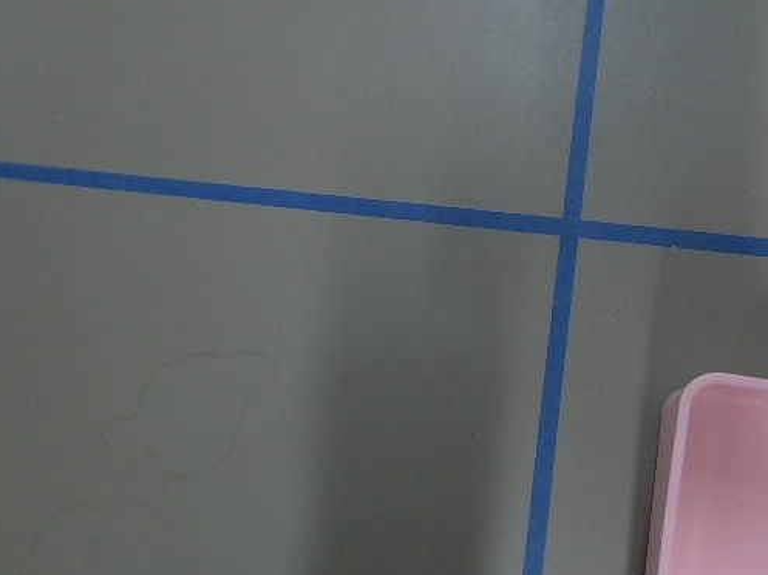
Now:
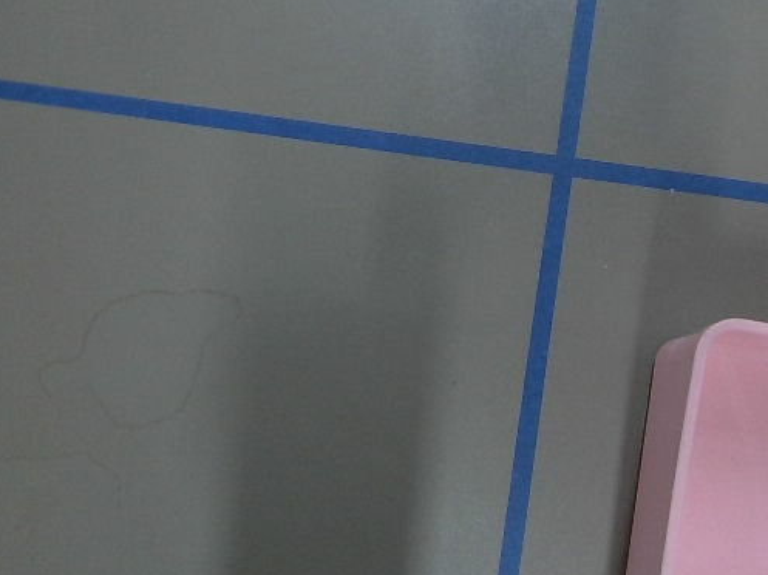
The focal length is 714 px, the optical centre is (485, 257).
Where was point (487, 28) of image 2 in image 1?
[496, 104]
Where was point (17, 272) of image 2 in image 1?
[83, 338]
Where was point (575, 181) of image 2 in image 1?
[581, 242]
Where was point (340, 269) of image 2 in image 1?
[366, 329]
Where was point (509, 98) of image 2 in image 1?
[517, 167]
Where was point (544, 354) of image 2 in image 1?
[556, 406]
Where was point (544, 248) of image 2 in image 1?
[554, 305]
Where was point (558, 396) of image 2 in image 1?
[570, 446]
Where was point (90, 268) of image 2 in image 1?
[145, 333]
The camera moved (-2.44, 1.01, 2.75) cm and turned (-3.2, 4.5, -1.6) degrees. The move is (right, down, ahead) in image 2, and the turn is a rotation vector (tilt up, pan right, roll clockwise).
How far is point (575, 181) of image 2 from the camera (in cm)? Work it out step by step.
Same point in image 1: (581, 242)
Lens distortion: small
Corrected for the turn = (581, 242) rotated by (3.2, -4.5, 1.6) degrees = (525, 204)
Parallax in x = 525 - 575 = -50 px
Pixels from centre = 525 - 485 = 40 px
Depth = (focal length · move right - pixels from centre · move ahead) / parallax = (714 · (-2.44) - 40 · 2.75) / (-50) = (-1742.16 - 110) / (-50) = -1852.16 / (-50) = 37.0 cm
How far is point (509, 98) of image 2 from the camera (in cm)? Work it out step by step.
Same point in image 1: (517, 167)
Lens distortion: small
Corrected for the turn = (517, 167) rotated by (3.2, -4.5, 1.6) degrees = (464, 126)
Parallax in x = 464 - 509 = -45 px
Pixels from centre = 464 - 485 = -21 px
Depth = (focal length · move right - pixels from centre · move ahead) / parallax = (714 · (-2.44) - (-21) · 2.75) / (-45) = (-1742.16 - (-57.75)) / (-45) = -1684.41 / (-45) = 37.4 cm
